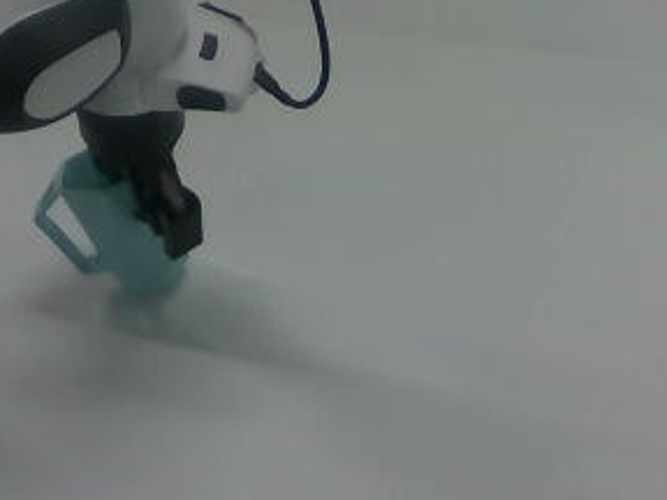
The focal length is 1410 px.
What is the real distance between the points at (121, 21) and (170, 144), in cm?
16.3
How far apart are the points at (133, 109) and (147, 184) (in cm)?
10.0
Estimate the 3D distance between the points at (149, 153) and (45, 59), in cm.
19.0
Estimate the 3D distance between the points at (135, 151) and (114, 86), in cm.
7.6
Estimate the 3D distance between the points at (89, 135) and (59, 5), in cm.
18.5
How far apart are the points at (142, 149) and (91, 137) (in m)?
0.036
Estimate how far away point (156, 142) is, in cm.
95.0
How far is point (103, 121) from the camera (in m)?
0.926
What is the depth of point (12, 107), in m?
0.786
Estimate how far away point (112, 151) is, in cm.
95.0
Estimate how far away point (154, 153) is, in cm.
95.7
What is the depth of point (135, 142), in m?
0.941
